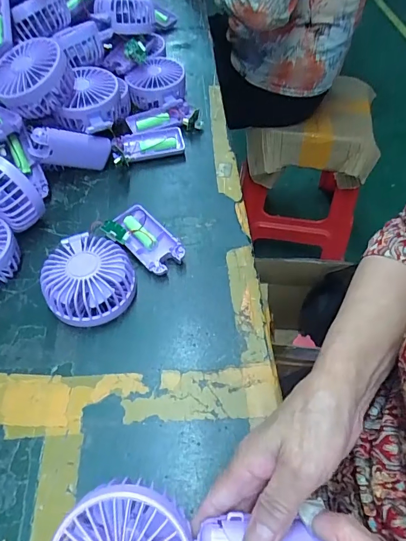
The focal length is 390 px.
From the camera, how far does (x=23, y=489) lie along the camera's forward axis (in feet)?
0.999

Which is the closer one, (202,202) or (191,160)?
(202,202)

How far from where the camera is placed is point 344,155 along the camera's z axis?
3.284 feet

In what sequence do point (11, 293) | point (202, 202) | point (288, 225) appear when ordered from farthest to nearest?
point (288, 225) → point (202, 202) → point (11, 293)

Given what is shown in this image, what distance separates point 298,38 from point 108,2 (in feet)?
1.417

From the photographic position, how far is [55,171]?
507mm

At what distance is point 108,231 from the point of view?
0.421 metres

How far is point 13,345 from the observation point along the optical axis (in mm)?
375

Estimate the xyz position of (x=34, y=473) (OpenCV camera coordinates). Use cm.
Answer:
(-13.3, 16.1, 31.1)

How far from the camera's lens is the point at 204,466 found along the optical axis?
311mm

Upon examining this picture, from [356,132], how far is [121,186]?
75.4 centimetres

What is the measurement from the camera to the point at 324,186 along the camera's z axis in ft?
5.059

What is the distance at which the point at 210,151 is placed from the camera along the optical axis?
1.765 feet

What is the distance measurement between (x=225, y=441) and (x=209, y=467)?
0.078 feet

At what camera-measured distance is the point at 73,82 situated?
1.499ft

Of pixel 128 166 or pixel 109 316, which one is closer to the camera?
pixel 109 316

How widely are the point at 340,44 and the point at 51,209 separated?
28.38 inches

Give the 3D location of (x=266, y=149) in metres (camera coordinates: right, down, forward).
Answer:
(0.167, -0.317, 1.026)

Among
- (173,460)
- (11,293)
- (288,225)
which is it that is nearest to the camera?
(173,460)

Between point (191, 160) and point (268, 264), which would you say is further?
point (268, 264)

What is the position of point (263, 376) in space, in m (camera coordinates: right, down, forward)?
(0.054, 0.095, 0.350)

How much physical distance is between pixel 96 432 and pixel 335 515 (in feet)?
0.632

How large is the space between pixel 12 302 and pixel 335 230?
103.4 cm
